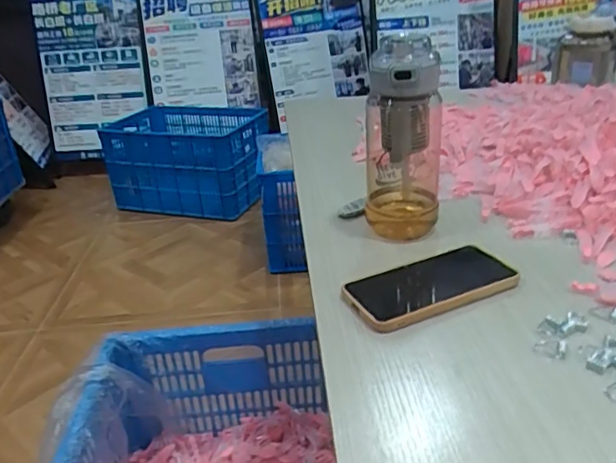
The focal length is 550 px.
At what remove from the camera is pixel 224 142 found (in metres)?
2.380

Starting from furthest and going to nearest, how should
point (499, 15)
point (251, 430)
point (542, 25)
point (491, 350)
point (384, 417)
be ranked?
point (499, 15) > point (542, 25) > point (251, 430) > point (491, 350) > point (384, 417)

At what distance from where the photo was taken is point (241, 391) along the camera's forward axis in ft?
3.622

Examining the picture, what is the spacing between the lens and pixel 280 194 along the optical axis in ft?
5.922

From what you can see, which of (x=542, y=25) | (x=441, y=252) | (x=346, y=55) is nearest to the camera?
(x=441, y=252)

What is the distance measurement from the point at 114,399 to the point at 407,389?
710 mm

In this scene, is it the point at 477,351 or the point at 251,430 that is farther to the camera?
the point at 251,430

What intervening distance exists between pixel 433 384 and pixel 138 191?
86.81 inches

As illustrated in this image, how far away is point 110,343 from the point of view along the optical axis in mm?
1009

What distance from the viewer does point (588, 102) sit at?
0.933m

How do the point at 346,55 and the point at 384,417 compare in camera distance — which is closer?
the point at 384,417

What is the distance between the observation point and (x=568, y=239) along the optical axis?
1.901 ft

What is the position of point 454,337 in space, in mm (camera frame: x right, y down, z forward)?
(120, 87, 448)

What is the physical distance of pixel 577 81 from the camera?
3.789ft

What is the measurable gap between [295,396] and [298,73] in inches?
79.56

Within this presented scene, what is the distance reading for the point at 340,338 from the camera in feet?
1.494

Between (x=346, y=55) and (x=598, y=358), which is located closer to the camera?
(x=598, y=358)

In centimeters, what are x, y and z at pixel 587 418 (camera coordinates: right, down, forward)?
(18.8, 12.5, 36.7)

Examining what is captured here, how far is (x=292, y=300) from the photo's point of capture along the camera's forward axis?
5.945 ft

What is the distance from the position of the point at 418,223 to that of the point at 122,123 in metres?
2.258

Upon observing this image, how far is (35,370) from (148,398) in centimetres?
71.6

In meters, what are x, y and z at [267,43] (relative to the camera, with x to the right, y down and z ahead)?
(-0.200, -0.930, 2.697)

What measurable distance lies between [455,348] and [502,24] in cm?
244.3
